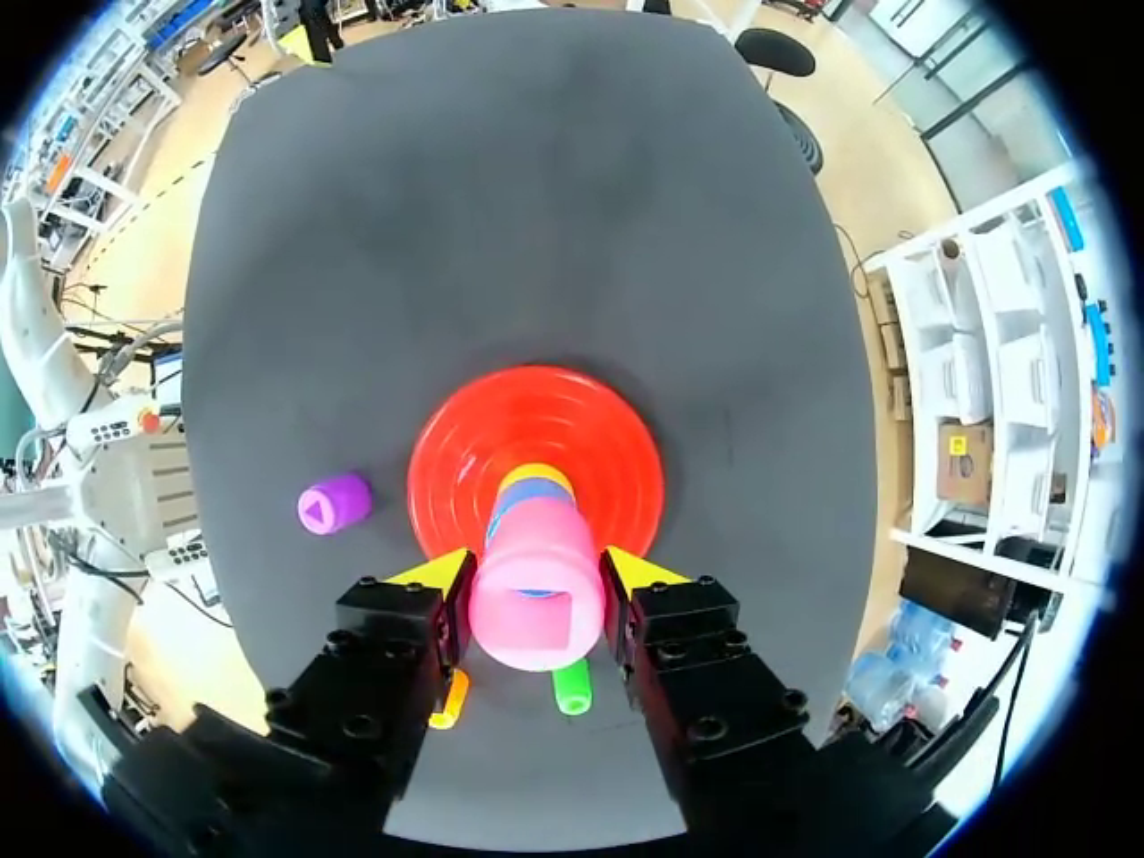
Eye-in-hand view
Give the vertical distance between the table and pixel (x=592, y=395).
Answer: ~2.0cm
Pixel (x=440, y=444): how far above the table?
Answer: ~2.2cm
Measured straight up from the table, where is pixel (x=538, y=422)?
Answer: ~2.1cm
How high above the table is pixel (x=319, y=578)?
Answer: ~0.0cm
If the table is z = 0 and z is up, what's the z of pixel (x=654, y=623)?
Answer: ~17.8cm
